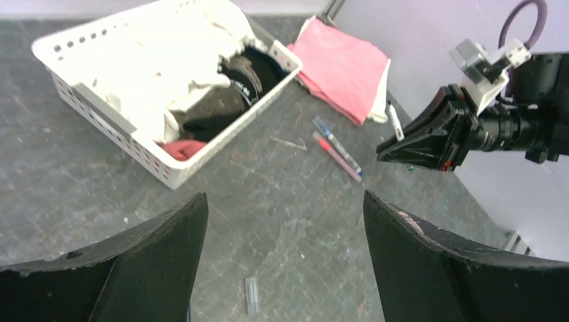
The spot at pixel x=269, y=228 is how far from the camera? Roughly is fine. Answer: Roughly 40 cm.
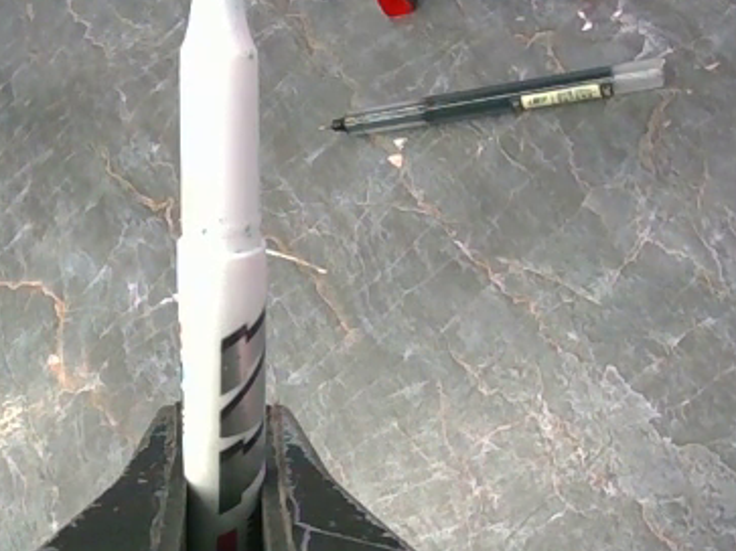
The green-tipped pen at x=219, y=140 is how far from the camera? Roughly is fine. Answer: Roughly 9 cm.
